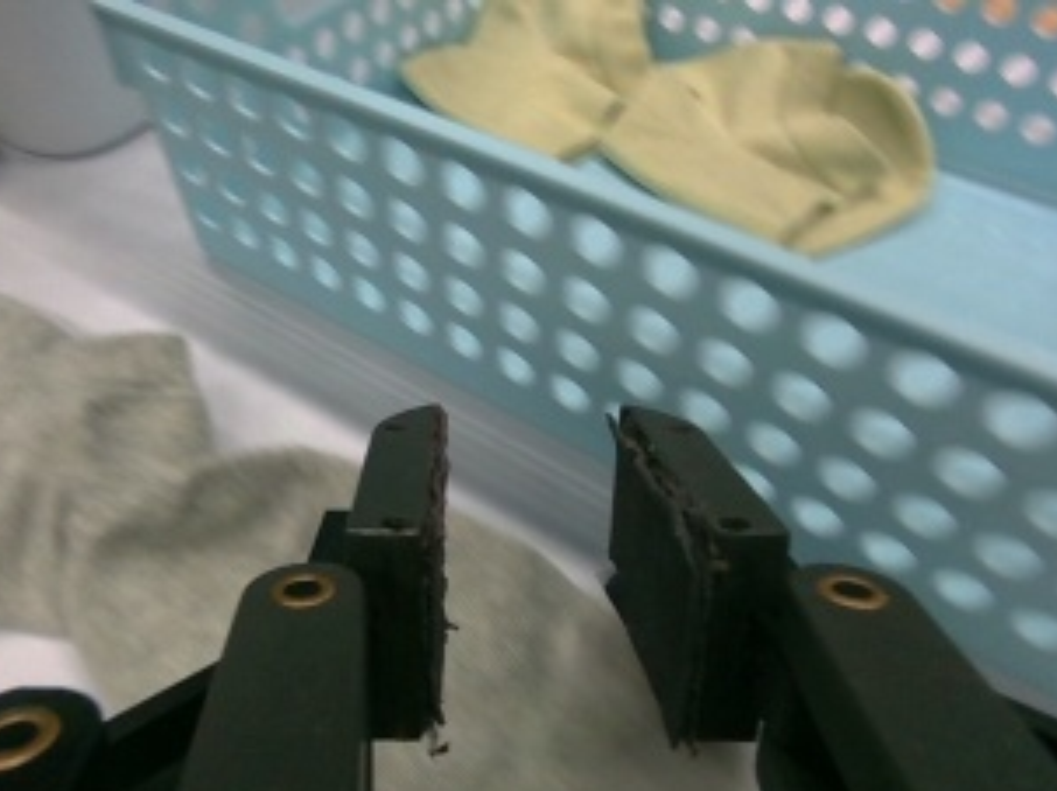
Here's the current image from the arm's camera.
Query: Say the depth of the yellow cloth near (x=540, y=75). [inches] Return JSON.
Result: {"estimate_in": 11}
